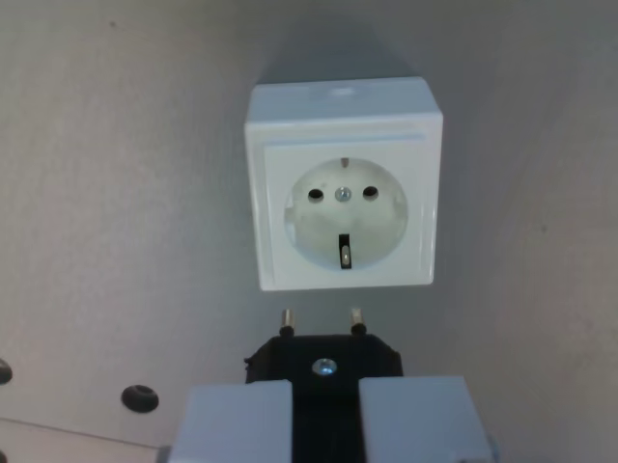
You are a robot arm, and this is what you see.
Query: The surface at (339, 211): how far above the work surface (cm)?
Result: 3.4 cm
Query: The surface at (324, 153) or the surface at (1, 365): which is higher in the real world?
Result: The surface at (324, 153)
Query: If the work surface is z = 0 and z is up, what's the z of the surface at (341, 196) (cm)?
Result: 3.4 cm
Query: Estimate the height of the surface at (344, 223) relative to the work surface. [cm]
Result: 3.5 cm
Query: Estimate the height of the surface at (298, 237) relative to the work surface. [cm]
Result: 4.6 cm
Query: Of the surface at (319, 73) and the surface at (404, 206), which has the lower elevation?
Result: The surface at (319, 73)
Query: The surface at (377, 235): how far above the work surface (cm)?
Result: 4.1 cm
